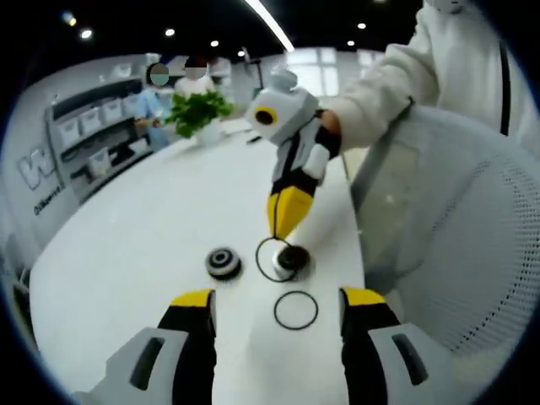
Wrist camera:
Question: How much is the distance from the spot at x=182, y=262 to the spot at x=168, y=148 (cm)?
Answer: 119.4 centimetres

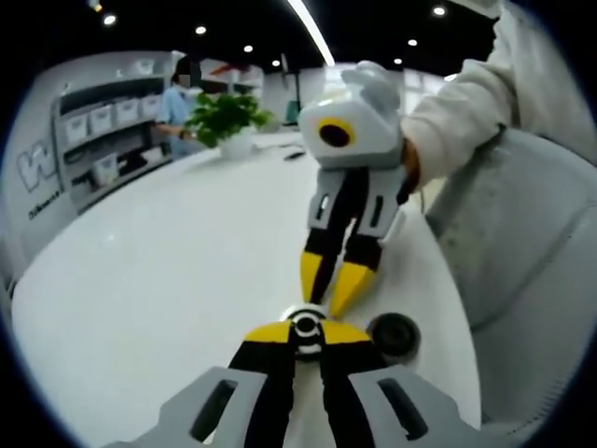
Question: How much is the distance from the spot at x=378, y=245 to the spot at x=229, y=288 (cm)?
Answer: 14.3 centimetres

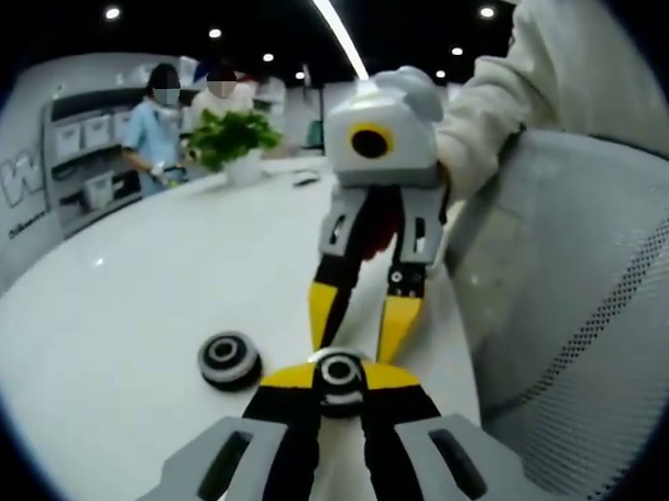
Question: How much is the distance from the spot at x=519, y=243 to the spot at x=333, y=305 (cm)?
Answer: 19.0 centimetres

